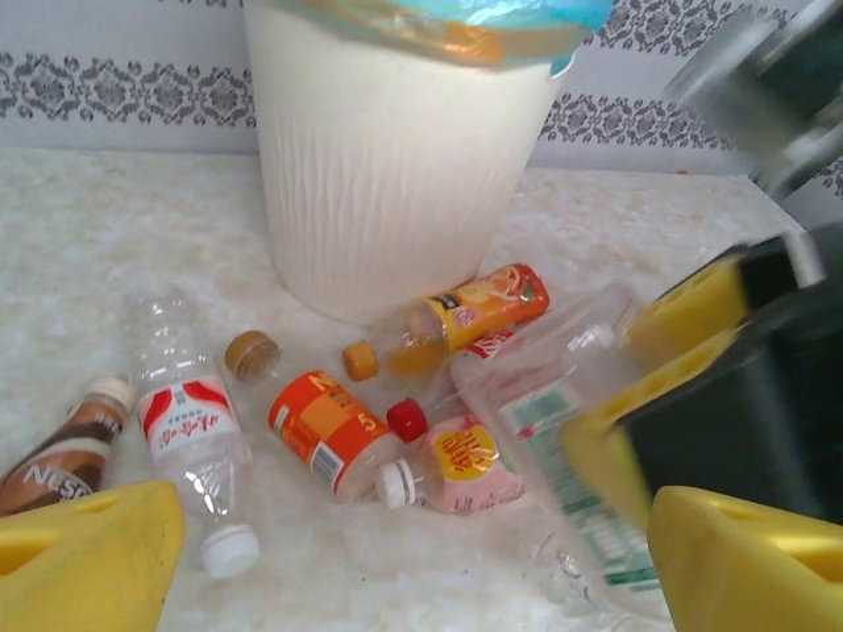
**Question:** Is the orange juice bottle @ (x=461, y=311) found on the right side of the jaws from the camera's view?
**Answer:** yes

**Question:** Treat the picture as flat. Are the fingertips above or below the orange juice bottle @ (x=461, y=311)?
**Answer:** below

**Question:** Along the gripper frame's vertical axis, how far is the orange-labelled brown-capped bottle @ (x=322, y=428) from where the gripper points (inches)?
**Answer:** down 5.9in

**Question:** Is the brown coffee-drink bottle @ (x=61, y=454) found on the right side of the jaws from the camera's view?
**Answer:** no

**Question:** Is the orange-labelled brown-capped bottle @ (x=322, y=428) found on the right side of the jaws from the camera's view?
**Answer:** no

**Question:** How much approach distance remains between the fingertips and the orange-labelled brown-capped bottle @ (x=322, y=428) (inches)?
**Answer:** around 8.5in

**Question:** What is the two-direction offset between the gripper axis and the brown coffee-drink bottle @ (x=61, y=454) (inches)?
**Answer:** left 8.5in, then down 5.5in

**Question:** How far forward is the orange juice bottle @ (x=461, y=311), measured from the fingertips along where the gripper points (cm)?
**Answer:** around 33.5cm

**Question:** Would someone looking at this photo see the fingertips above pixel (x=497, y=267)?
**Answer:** no

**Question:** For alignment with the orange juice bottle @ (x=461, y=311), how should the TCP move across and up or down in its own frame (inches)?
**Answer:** right 1.5in, then down 4.6in

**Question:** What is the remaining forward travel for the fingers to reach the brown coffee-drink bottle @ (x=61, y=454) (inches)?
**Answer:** around 6.9in

